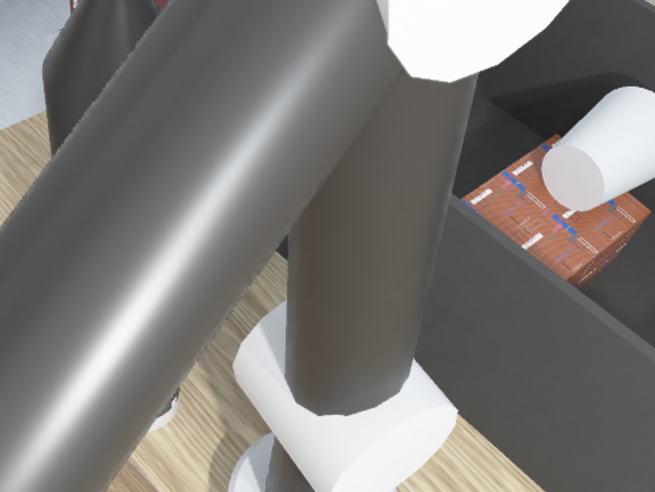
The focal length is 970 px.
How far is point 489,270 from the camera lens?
0.611 metres

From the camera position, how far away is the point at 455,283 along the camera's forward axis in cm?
64.2

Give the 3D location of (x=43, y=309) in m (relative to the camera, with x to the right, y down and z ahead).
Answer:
(-0.068, 0.015, 0.228)

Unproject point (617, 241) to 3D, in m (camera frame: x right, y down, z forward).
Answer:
(0.223, -0.003, 0.765)

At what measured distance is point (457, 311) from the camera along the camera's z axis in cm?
65.4

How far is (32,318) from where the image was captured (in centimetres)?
22.8

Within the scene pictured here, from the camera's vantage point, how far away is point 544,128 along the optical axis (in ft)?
3.006

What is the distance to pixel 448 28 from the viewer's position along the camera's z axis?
267 millimetres

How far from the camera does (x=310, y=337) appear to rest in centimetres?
43.4

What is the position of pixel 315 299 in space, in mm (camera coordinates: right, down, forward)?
(-5, 23, 409)

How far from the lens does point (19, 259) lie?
23.4 centimetres

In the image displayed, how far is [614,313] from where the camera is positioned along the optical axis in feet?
2.595
